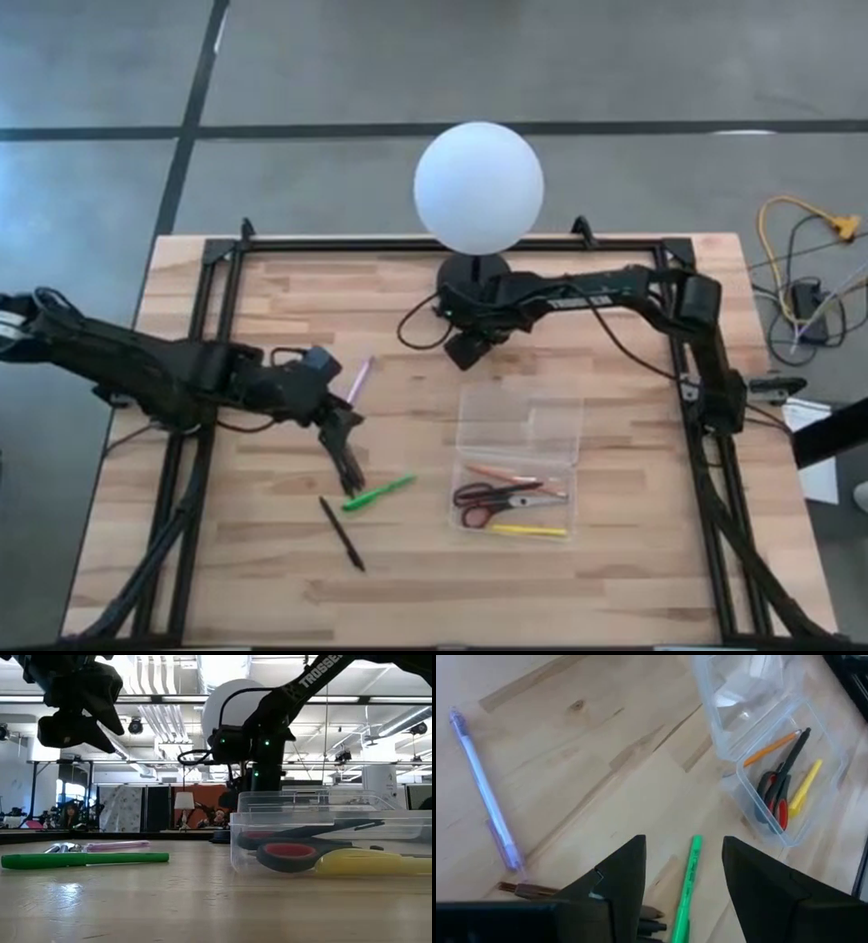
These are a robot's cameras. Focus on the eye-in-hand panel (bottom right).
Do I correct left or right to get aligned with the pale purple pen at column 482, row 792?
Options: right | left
left
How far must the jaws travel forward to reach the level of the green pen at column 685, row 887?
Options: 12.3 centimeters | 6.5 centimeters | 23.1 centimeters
12.3 centimeters
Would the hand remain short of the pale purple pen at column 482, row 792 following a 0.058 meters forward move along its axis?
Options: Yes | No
Yes
